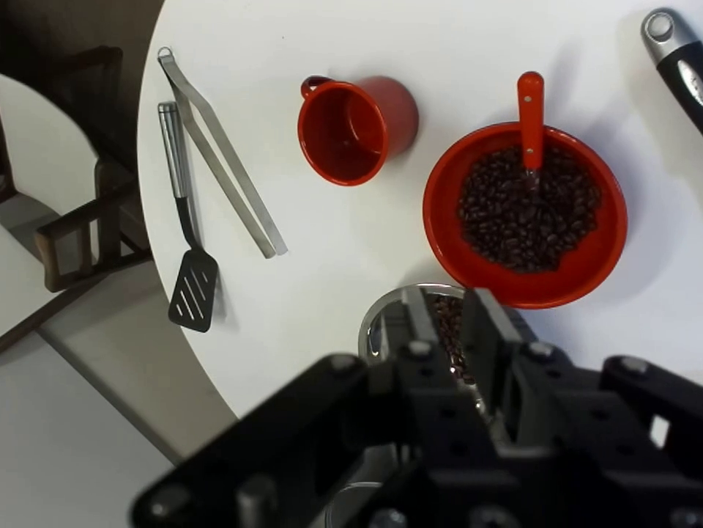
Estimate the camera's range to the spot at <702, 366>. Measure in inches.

19.1

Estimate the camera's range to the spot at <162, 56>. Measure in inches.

25.6

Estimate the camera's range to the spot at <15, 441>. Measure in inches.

54.7

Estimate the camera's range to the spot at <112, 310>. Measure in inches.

67.6

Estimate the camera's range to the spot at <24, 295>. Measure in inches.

61.5

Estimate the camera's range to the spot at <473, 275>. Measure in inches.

20.7

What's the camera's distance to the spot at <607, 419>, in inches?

3.9

